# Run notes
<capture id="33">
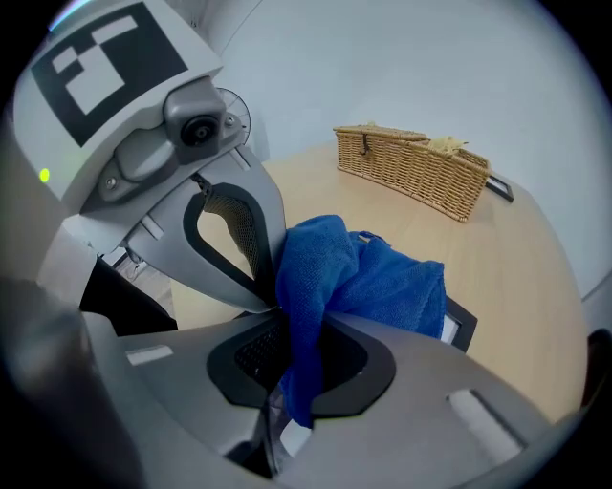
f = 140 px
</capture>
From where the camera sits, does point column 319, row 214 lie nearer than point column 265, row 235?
Nope

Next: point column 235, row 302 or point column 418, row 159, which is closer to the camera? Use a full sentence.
Comparing how far point column 235, row 302 and point column 418, row 159 are from the camera, the nearer is point column 235, row 302.

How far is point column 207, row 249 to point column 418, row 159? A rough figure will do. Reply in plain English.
Straight-line distance, point column 207, row 249 to point column 418, row 159: 29 cm.

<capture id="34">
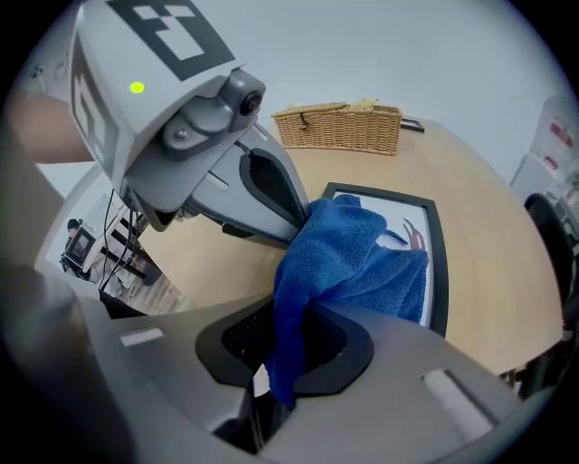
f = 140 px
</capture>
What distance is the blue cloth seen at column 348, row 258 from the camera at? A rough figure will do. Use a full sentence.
From where the picture was taken, the blue cloth seen at column 348, row 258 is about 10 cm away.

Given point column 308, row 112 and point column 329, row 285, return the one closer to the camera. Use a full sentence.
Weighing point column 308, row 112 against point column 329, row 285 for camera distance, the nearer is point column 329, row 285.

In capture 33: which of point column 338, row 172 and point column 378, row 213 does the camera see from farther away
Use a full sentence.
Of point column 338, row 172 and point column 378, row 213, the one sitting further away is point column 338, row 172.

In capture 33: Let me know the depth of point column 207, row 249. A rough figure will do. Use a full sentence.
Seen from the camera, point column 207, row 249 lies at a depth of 7 cm.

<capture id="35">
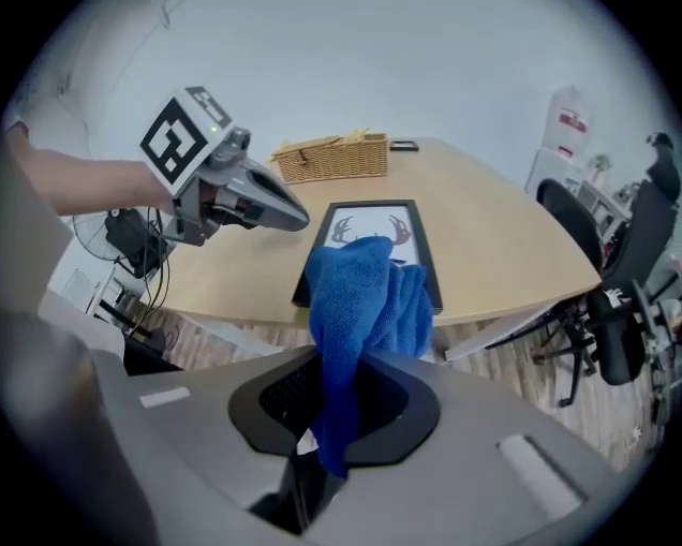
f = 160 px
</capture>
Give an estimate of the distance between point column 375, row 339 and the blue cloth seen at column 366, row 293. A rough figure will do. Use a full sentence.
The segment joining point column 375, row 339 and the blue cloth seen at column 366, row 293 has a length of 3 cm.

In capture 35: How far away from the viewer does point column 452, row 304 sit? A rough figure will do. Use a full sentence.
The camera is separated from point column 452, row 304 by 15 cm.

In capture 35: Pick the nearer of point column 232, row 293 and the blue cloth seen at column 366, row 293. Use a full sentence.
Comparing point column 232, row 293 with the blue cloth seen at column 366, row 293, the nearer to the camera is the blue cloth seen at column 366, row 293.

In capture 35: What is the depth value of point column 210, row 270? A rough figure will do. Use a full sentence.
In camera coordinates, point column 210, row 270 has a depth of 26 cm.

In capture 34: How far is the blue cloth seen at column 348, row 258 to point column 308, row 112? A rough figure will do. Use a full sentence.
The distance from the blue cloth seen at column 348, row 258 to point column 308, row 112 is 33 cm.

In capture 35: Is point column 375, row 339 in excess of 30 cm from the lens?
Nope

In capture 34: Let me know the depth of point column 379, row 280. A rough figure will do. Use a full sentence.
The camera is separated from point column 379, row 280 by 10 cm.

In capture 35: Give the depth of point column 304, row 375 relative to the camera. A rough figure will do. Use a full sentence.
The distance between the lens and point column 304, row 375 is 8 cm.

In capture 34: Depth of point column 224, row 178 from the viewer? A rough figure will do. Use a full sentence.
Relative to the camera, point column 224, row 178 sits at a depth of 7 cm.

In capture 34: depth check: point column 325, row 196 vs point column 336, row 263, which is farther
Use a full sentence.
Of the pair point column 325, row 196 and point column 336, row 263, the one farther out is point column 325, row 196.

